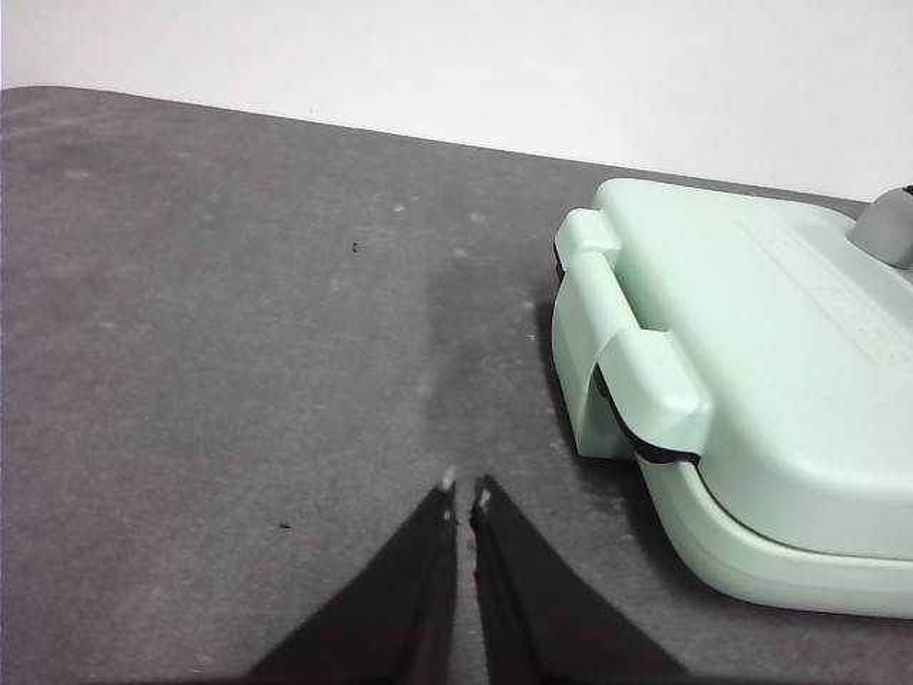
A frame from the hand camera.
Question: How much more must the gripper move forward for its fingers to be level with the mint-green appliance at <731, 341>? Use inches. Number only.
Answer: 4.9

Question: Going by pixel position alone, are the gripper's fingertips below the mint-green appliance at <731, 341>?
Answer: yes

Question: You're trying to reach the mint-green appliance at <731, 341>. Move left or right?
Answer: right

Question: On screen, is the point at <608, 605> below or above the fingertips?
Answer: below

